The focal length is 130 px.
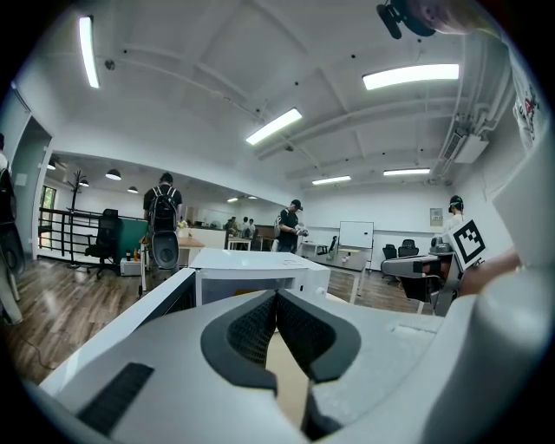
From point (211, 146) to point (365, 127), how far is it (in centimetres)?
370.0

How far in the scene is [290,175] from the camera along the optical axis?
192.18 inches

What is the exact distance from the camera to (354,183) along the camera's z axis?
416.3 centimetres

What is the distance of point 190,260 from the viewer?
2.640m

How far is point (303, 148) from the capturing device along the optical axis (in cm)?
335.5

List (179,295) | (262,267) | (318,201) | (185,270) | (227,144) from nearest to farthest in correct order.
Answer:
1. (179,295)
2. (185,270)
3. (262,267)
4. (227,144)
5. (318,201)

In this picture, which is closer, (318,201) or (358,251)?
(358,251)

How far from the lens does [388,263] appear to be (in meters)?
0.193

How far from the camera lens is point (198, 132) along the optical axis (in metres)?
2.553

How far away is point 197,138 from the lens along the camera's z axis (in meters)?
2.567

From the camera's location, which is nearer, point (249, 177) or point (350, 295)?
point (350, 295)

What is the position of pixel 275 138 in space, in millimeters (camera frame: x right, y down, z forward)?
(-51, -2332, 3206)

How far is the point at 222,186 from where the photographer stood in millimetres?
3181

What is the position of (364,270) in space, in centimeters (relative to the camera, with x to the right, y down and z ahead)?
(172.3, 91.6, 223.2)

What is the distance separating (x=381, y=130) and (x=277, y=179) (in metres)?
3.494

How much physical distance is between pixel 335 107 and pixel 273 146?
1.861 m

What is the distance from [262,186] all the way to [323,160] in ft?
6.924

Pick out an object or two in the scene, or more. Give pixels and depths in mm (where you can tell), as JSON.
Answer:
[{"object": "microwave", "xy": [260, 264], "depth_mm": 407}, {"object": "marker cube", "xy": [469, 243]}]
